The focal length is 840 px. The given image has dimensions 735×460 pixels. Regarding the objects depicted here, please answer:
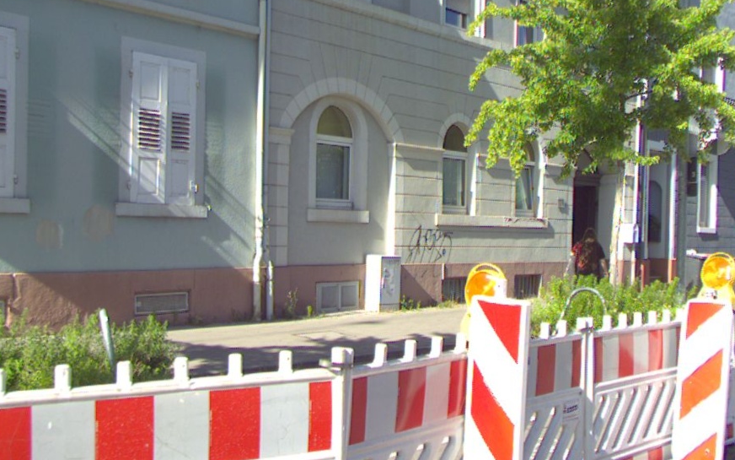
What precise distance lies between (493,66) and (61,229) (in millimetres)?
10172

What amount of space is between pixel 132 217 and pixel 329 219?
157 inches

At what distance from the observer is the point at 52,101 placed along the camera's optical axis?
401 inches

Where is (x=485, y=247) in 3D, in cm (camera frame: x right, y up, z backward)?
(239, -36, -1744)

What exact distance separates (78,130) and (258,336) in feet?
11.4

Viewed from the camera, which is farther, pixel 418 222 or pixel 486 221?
pixel 486 221

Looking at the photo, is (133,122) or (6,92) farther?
(133,122)

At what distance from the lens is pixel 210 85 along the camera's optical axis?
12058 millimetres

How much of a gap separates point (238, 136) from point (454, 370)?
197 inches

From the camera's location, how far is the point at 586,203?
23052 millimetres

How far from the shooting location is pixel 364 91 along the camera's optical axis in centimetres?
1456

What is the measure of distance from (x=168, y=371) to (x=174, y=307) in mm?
4338

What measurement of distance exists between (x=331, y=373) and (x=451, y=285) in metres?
7.95

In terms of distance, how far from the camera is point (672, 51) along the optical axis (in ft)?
45.0

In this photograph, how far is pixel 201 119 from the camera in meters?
11.9

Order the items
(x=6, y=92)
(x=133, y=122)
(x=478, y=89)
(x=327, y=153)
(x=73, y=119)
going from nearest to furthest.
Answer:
(x=6, y=92) → (x=73, y=119) → (x=133, y=122) → (x=327, y=153) → (x=478, y=89)

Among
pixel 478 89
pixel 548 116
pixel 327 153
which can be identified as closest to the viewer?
pixel 327 153

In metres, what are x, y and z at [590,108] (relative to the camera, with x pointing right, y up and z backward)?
(3.27, 1.73, -12.80)

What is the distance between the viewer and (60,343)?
6526 mm

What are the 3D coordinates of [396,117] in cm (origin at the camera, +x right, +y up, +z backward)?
(49, 193, -1521)

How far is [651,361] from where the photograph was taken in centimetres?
559

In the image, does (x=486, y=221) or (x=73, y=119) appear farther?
(x=486, y=221)

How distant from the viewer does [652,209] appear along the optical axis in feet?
76.5
